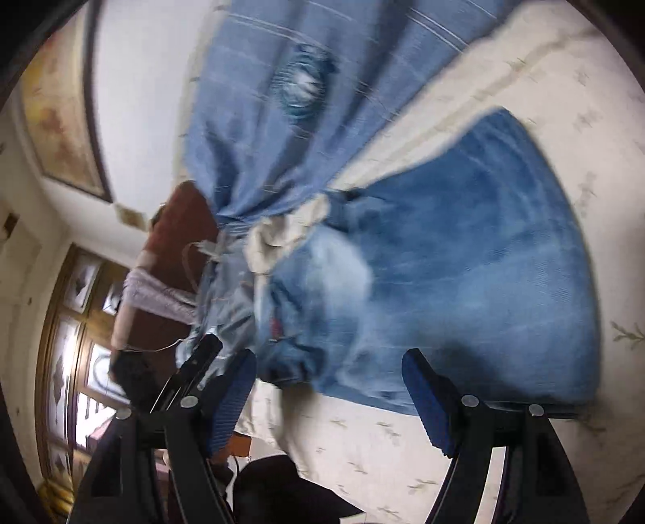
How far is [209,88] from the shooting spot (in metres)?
0.391

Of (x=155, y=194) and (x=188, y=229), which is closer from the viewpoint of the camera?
(x=188, y=229)

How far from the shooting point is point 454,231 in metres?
0.141

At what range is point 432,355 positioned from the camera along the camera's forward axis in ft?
0.455

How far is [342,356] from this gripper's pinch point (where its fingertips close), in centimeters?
8.3

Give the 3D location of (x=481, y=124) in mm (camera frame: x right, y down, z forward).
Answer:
(107, -110, 120)

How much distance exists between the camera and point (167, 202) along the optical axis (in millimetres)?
977

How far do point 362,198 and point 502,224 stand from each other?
0.412ft

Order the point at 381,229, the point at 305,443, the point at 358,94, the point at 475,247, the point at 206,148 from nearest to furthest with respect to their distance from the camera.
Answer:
the point at 475,247
the point at 381,229
the point at 305,443
the point at 358,94
the point at 206,148

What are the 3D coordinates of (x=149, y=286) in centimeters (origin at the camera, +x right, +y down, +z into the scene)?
(-70.4, 1.2, 80.4)

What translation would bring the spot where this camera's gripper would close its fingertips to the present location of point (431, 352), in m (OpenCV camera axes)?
(0.064, 0.007, 0.011)

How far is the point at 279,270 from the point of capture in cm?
36.7

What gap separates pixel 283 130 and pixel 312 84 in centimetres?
11.2

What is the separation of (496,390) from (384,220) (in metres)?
0.148

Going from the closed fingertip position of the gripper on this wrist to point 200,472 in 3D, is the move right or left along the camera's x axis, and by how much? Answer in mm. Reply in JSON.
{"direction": "left", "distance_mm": 33}

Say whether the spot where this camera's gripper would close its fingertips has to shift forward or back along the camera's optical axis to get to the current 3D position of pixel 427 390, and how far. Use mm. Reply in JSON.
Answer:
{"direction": "back", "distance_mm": 45}

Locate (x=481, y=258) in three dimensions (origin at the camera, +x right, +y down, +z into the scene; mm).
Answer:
(88, -14, 120)

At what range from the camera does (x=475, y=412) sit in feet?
0.213

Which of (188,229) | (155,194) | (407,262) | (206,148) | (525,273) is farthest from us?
(155,194)

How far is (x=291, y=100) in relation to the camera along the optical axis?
35.0cm

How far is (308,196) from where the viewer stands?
50.8cm

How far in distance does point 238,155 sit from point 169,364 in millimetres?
804

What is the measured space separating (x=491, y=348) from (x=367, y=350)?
9.1cm

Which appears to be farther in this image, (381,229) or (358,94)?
(358,94)

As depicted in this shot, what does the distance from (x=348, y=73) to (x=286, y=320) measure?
1.237 ft

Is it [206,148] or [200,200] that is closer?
[206,148]

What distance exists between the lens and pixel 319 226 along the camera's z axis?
0.294 meters
